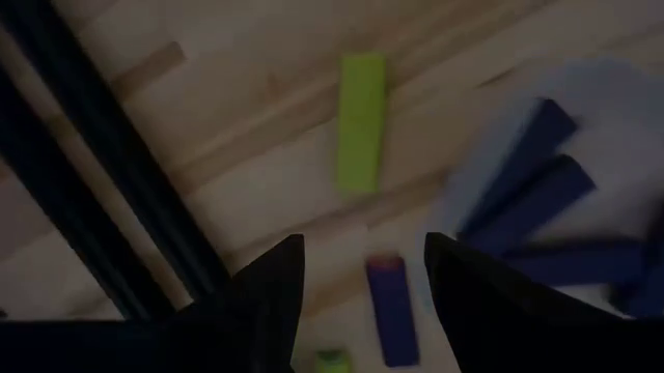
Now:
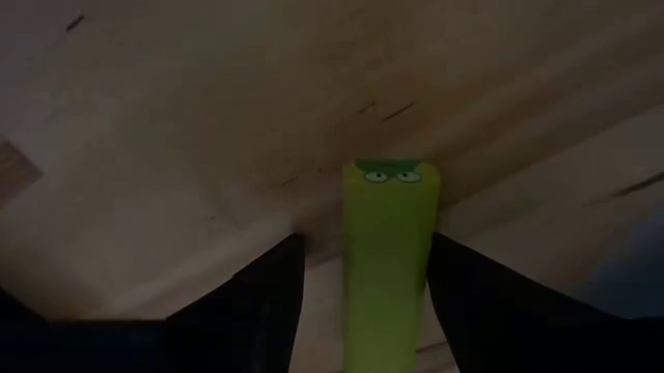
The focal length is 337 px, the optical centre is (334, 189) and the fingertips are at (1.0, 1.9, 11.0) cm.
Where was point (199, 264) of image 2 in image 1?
[256, 119]
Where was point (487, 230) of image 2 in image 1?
[413, 105]
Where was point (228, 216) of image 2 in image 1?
[275, 86]
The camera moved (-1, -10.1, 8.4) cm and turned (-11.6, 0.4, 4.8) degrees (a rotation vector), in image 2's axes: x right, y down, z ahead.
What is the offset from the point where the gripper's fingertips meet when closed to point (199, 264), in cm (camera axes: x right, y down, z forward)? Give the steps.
Match in image 1: (256, 119)
Lens distortion: small
With the camera's turn undone = (256, 119) rotated by (11.6, -0.4, -4.8) degrees = (239, 51)
Parallax in y = 51 - 264 = -213 px
Pixels from centre = 51 - 189 = -138 px
Depth = (focal length * move down - pixels from centre * move ahead) / parallax = (337 * (-10.1) - (-138) * 8.4) / (-213) = (-3403.7 - (-1159.2)) / (-213) = -2244.5 / (-213) = 10.5 cm
Right of the camera = (x - centre x) * depth / focal length = (199 - 334) * 10.5 / 337 = -4.2 cm
Down from the camera = (y - centre y) * depth / focal length = (264 - 189) * 10.5 / 337 = 2.3 cm
From the fingertips = (right, down, depth) - fingertips = (-4.2, 2.3, 10.5) - (1.0, 1.9, 11.0) = (-5.2, 0.4, -0.5) cm
Is that point where the fingertips would close? no
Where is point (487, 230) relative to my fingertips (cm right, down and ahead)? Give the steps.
Match in image 1: (413, 105)
Lens distortion: small
With the camera's turn undone = (413, 105) rotated by (11.6, -0.4, -4.8) degrees = (406, 21)
Parallax in y = 21 - 230 = -209 px
Pixels from centre = 21 - 189 = -168 px
Depth = (focal length * move down - pixels from centre * move ahead) / parallax = (337 * (-10.1) - (-168) * 8.4) / (-209) = (-3403.7 - (-1411.2)) / (-209) = -1992.5 / (-209) = 9.5 cm
Right of the camera = (x - centre x) * depth / focal length = (487 - 334) * 9.5 / 337 = 4.3 cm
Down from the camera = (y - centre y) * depth / focal length = (230 - 189) * 9.5 / 337 = 1.2 cm
From the fingertips = (right, down, depth) - fingertips = (4.3, 1.2, 9.5) - (1.0, 1.9, 11.0) = (3.3, -0.7, -1.5) cm
Is that point where the fingertips would close? maybe
